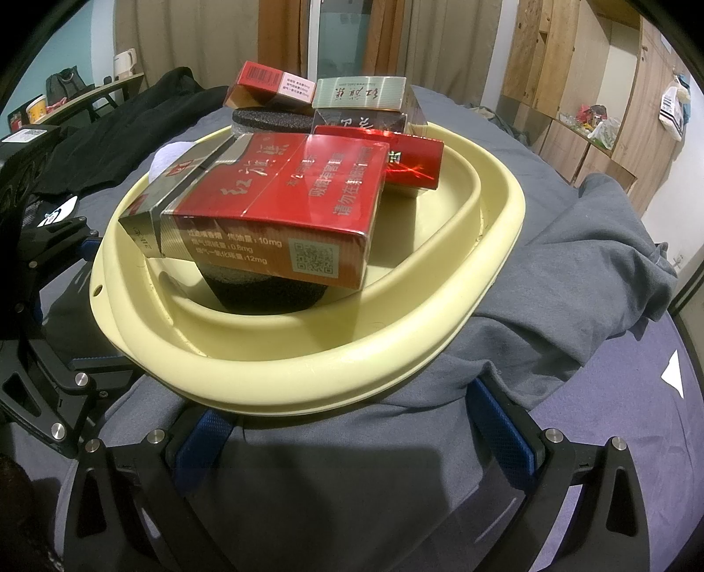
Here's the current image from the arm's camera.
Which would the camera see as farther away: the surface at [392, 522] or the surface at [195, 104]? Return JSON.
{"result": "surface at [195, 104]"}

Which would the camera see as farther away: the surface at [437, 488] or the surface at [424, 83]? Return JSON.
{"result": "surface at [424, 83]"}

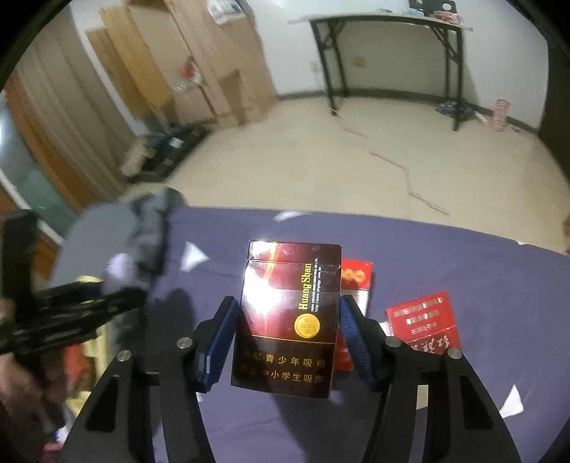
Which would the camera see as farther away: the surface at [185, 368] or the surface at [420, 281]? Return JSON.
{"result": "surface at [420, 281]"}

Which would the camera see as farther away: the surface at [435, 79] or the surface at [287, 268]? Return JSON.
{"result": "surface at [435, 79]"}

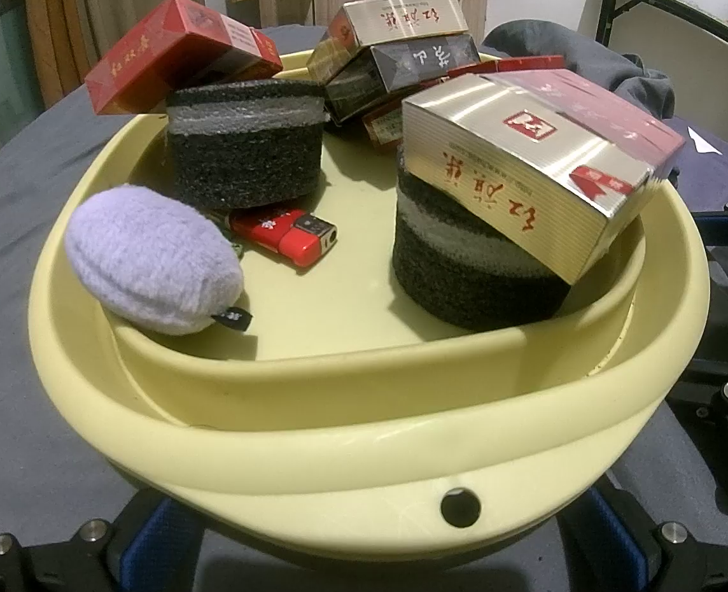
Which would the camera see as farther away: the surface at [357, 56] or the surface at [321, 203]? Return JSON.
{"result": "surface at [321, 203]"}

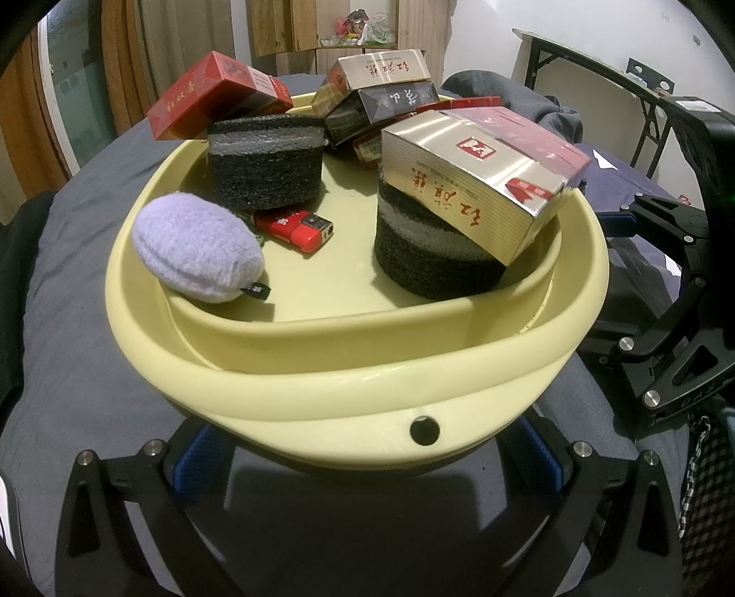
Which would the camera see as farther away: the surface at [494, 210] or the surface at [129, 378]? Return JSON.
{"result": "surface at [129, 378]"}

